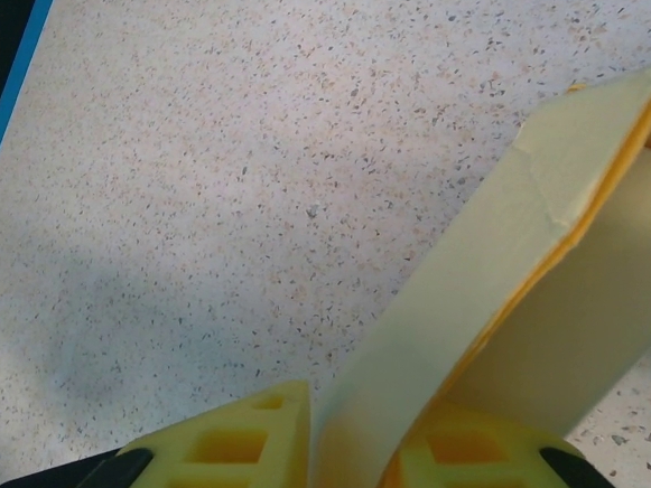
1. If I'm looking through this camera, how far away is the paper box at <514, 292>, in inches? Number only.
2.3
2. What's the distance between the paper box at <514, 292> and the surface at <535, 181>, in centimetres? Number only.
1.8
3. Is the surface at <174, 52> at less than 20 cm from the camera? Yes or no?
No.
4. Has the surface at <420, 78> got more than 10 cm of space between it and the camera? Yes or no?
Yes.
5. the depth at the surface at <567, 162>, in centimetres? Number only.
6.1
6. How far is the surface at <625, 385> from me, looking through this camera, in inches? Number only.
6.1
